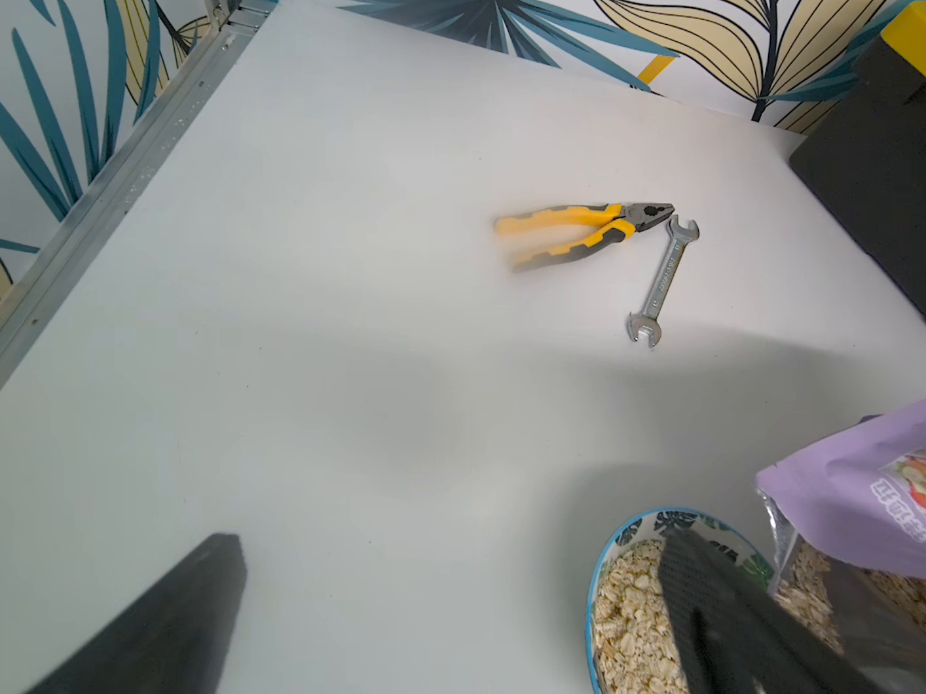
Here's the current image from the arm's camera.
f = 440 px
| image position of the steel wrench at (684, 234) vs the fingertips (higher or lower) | Higher. |
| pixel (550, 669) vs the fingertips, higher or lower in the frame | Lower. |
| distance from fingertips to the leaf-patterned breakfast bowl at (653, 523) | 20cm. |
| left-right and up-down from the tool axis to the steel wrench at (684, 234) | 22cm right, 5cm down. |
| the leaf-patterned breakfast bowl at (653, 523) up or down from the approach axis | Down. |
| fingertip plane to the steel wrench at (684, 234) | 33cm. |
